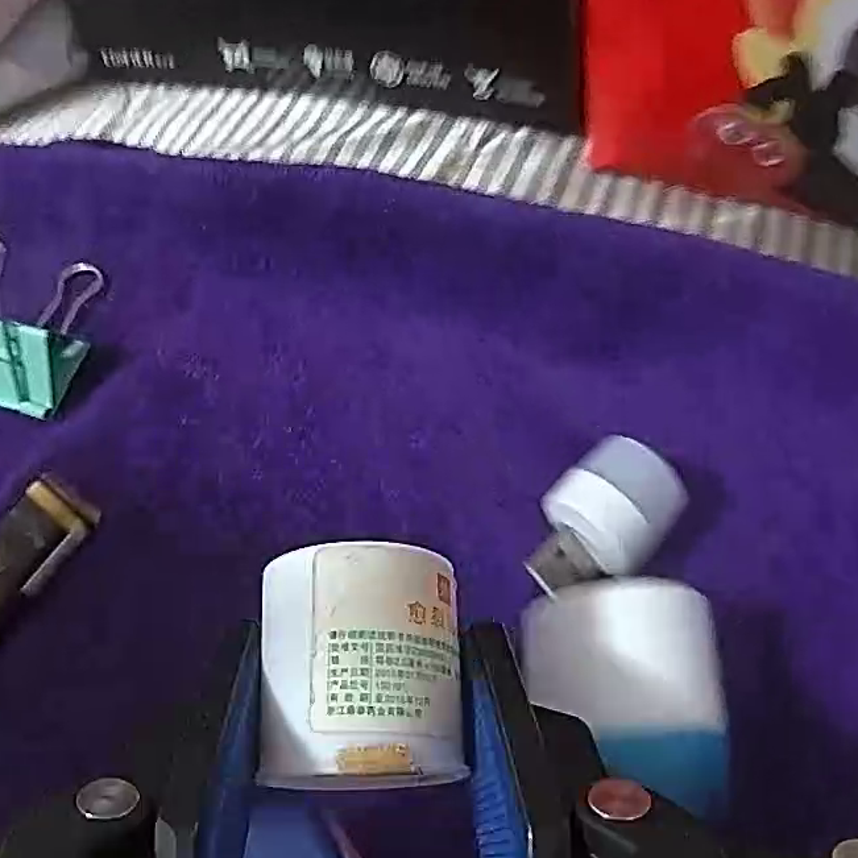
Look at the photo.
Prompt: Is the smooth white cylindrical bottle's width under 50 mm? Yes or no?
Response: Yes

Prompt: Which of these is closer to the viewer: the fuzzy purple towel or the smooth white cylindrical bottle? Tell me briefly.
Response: Pretty sure it's the smooth white cylindrical bottle.

